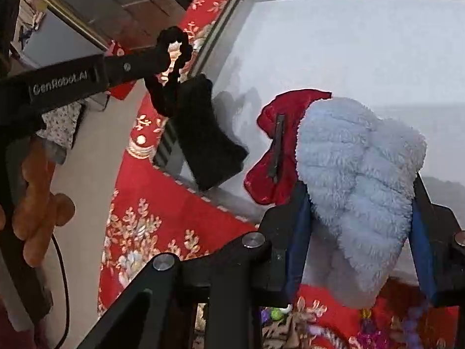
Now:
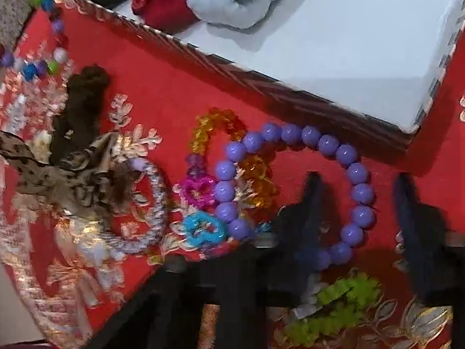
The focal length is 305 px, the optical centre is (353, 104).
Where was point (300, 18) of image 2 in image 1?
hidden
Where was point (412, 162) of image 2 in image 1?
out of view
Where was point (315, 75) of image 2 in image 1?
hidden
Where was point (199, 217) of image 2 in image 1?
out of view
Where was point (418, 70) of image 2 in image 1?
out of view
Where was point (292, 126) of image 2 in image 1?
hidden
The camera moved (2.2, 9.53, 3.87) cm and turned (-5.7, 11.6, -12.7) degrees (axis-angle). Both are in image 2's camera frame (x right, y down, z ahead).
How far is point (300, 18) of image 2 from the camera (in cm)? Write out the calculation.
In image 1: hidden, so can't triangulate
Estimated depth ≈ 16.3 cm
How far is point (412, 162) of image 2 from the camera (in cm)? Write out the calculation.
In image 1: out of view, so can't triangulate
Estimated depth ≈ 13.3 cm
